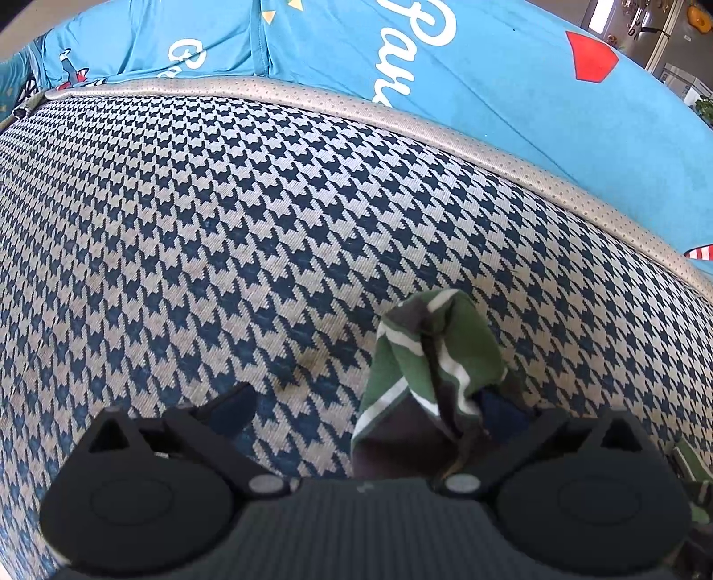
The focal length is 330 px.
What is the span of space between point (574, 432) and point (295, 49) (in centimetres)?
38.9

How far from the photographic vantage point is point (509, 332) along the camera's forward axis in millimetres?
191

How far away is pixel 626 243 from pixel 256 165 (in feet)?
1.19

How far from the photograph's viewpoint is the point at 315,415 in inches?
6.31

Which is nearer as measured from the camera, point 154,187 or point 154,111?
point 154,187

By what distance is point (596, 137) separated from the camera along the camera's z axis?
236 millimetres

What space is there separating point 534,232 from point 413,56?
0.20m

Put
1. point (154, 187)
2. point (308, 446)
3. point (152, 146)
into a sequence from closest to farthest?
point (308, 446) < point (154, 187) < point (152, 146)

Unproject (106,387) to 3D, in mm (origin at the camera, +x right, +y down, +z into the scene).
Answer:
(-152, 47, 148)

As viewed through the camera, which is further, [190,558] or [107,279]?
[107,279]

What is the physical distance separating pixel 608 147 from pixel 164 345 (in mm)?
410

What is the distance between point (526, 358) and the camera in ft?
0.60

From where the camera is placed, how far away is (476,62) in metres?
0.24

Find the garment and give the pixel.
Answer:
(428, 375)

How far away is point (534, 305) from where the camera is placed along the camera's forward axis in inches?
7.94

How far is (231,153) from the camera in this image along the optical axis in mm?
244

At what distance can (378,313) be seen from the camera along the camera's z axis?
0.19m

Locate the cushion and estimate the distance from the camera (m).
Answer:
(223,223), 0.209 m

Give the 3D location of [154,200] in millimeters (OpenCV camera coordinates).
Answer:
(-166, -85, 216)
